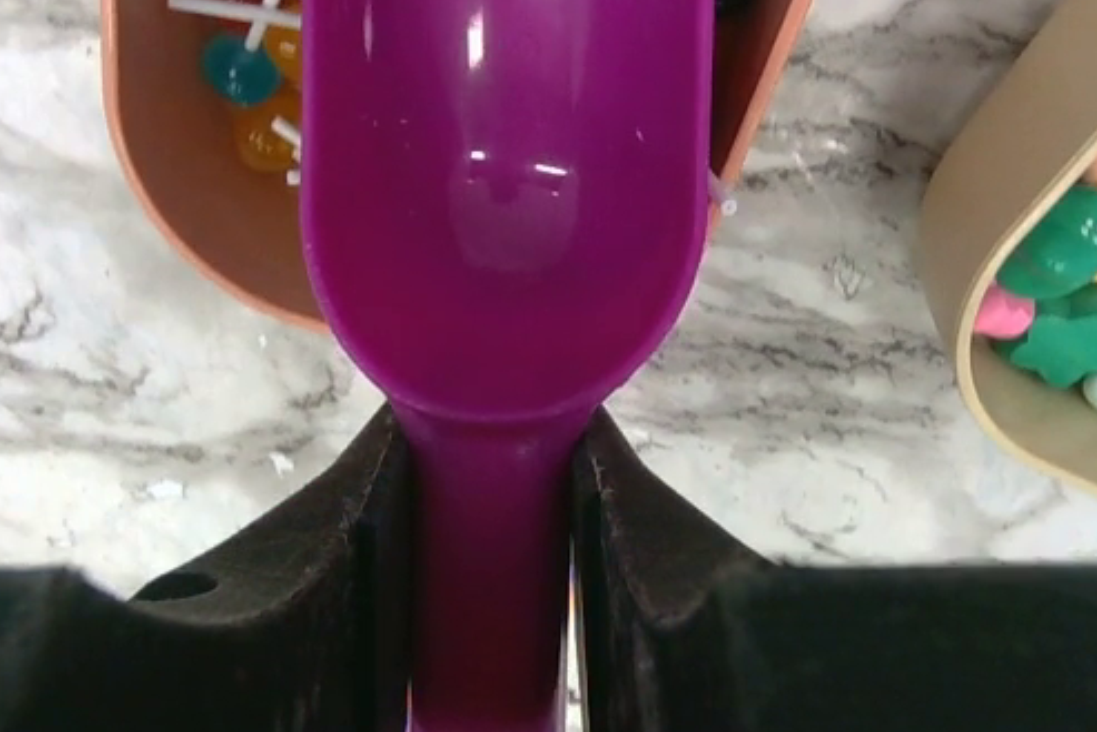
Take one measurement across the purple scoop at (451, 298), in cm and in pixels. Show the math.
True size ≈ 5.0 cm
Edge pixels: (319, 298), (684, 298)
Size in pixels = 684 - 319 = 365 px
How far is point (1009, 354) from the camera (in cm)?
18.0
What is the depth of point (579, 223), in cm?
13.4
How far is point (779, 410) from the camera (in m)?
0.217
